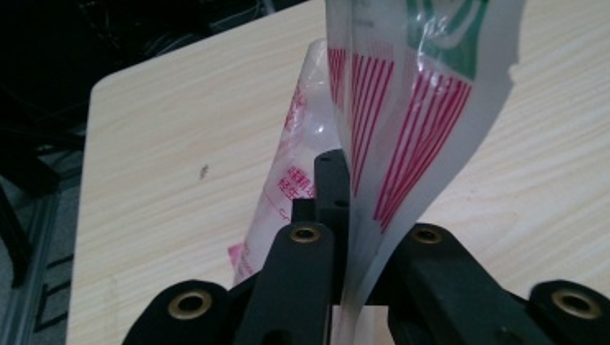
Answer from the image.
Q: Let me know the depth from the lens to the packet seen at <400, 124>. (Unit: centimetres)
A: 6.8 centimetres.
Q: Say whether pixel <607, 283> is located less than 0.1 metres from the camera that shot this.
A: No.
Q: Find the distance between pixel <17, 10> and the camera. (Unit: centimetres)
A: 109.6 centimetres.
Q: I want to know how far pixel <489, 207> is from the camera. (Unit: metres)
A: 0.227 metres.
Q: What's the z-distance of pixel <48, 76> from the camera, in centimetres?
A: 121.5 centimetres.
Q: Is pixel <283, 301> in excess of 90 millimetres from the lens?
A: No.
